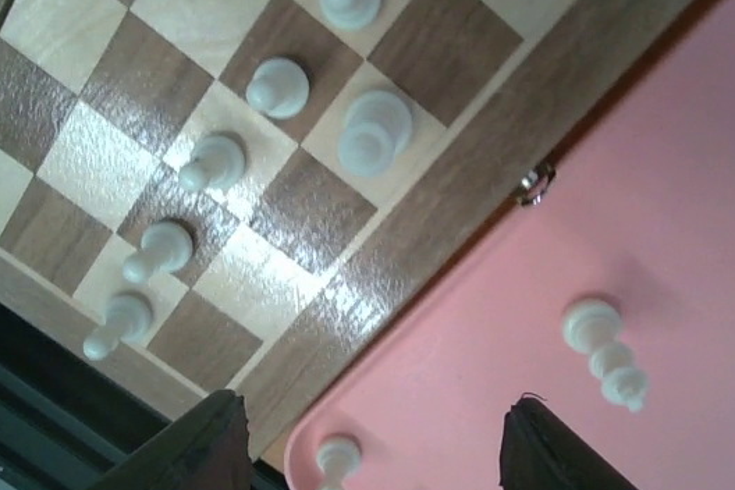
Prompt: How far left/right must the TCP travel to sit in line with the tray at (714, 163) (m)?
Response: 0.104 to the right

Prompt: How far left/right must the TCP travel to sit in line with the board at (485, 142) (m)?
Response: 0.029 to the right

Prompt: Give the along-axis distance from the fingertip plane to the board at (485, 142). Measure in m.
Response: 0.078

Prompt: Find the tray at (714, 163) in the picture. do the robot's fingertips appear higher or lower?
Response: lower

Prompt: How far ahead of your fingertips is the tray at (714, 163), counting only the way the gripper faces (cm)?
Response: 9.2

